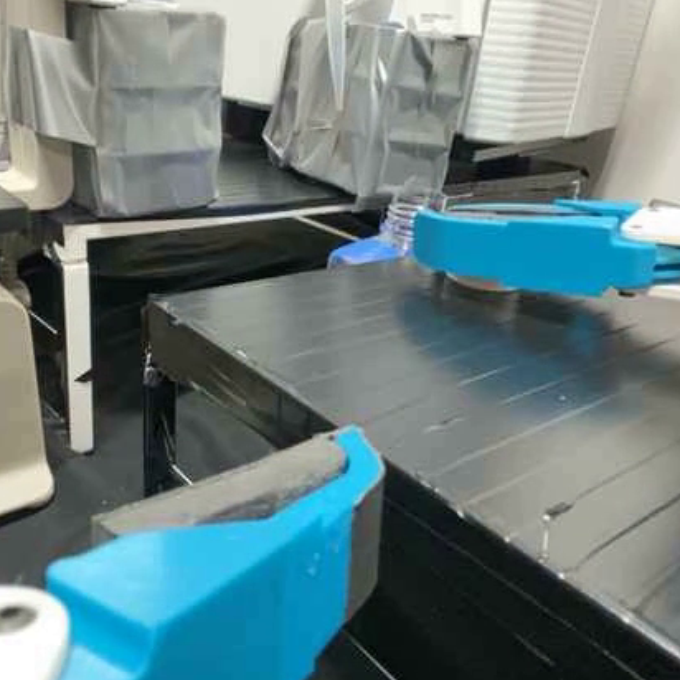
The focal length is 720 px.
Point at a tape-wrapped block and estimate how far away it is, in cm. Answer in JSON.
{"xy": [391, 132], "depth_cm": 49.2}
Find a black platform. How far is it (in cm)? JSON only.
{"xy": [590, 585], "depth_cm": 17.1}
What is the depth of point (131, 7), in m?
0.371
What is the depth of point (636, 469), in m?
0.220
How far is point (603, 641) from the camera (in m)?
0.166
